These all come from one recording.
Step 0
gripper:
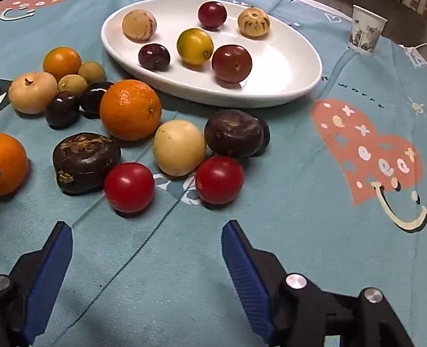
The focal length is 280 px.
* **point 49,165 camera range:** 17.9 cm
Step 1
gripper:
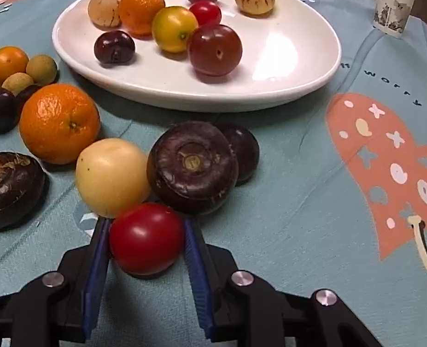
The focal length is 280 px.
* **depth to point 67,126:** 12.7 cm
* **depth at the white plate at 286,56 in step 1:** 23.5 cm
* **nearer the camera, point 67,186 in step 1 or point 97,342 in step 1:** Point 97,342 in step 1
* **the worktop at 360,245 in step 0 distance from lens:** 19.1 cm
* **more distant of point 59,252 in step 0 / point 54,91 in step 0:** Point 54,91 in step 0
